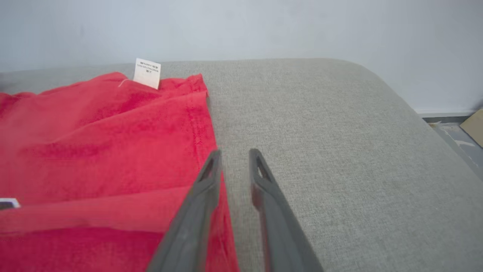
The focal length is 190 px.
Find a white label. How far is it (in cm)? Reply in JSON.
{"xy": [146, 71], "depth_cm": 20.1}
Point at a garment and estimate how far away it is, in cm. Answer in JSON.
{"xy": [108, 144], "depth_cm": 15.1}
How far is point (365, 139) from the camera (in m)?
0.188
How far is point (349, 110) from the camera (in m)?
0.216
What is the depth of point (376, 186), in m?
0.154
